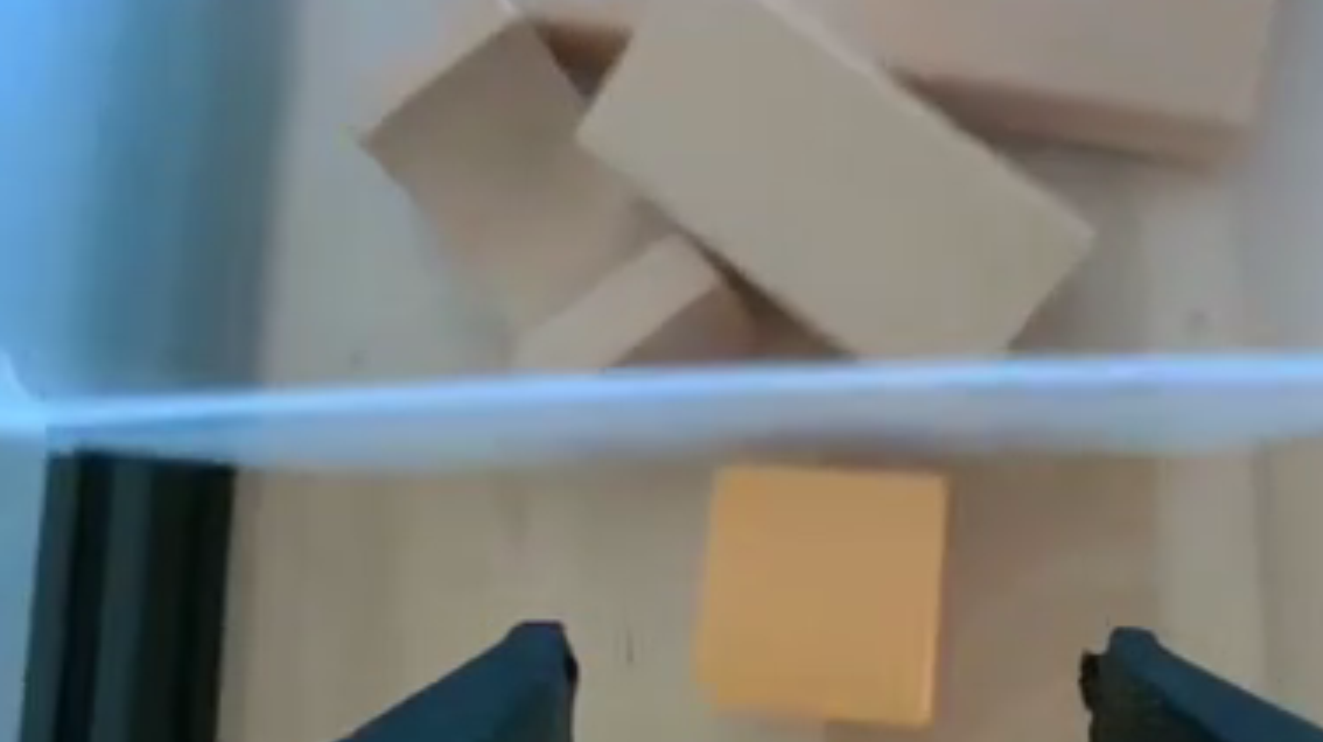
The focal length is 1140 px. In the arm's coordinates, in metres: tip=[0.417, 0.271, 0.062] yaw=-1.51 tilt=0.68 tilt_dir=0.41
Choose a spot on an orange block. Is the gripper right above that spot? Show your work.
Orange block: pixel (824, 561)
Where the gripper would land: (877, 709)
Error right in the picture ≈ -0.006 m
Error up in the picture ≈ 0.018 m
Picture right, in the arm's axes = (cos(yaw), sin(yaw)) = (cos(-1.51), sin(-1.51)) = (0.061, -0.998)
Picture up, in the arm's axes = (-sin(yaw), cos(yaw)) = (0.998, 0.061)
Move = error right × picture right + error up × picture up = -0.006 × (0.061, -0.998) + 0.018 × (0.998, 0.061) = (0.018, 0.007) m
Target = tip + move = (0.417, 0.271) + (0.018, 0.007) = (0.435, 0.278) m
Distance to move = √(0.018² + 0.007²) = 0.019 m
Lined up (within 0.02 m)? 0.019 < 0.02, so yes
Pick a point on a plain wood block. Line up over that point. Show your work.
Plain wood block: pixel (1062, 19)
Where the gripper would land: (877, 709)
Error right in the picture ≈ 0.029 m
Error up in the picture ≈ 0.095 m
Picture right, in the arm's axes = (cos(yaw), sin(yaw)) = (cos(-1.51), sin(-1.51)) = (0.061, -0.998)
Picture up, in the arm's axes = (-sin(yaw), cos(yaw)) = (0.998, 0.061)
Move = error right × picture right + error up × picture up = 0.029 × (0.061, -0.998) + 0.095 × (0.998, 0.061) = (0.097, -0.023) m
Target = tip + move = (0.417, 0.271) + (0.097, -0.023) = (0.514, 0.248) m
Distance to move = √(0.097² + (-0.023)²) = 0.100 m
Lined up before moving (within 0.02 m)? 0.100 ≥ 0.02, so no
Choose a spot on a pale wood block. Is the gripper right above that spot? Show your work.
Pale wood block: pixel (533, 215)
Where the gripper would land: (877, 709)
Error right in the picture ≈ -0.050 m
Error up in the picture ≈ 0.075 m
Picture right, in the arm's axes = (cos(yaw), sin(yaw)) = (cos(-1.51), sin(-1.51)) = (0.061, -0.998)
Picture up, in the arm's axes = (-sin(yaw), cos(yaw)) = (0.998, 0.061)
Move = error right × picture right + error up × picture up = -0.050 × (0.061, -0.998) + 0.075 × (0.998, 0.061) = (0.072, 0.054) m
Target = tip + move = (0.417, 0.271) + (0.072, 0.054) = (0.489, 0.325) m
Distance to move = √(0.072² + 0.054²) = 0.090 m
Lined up (within 0.02 m)? 0.090 ≥ 0.02, so no
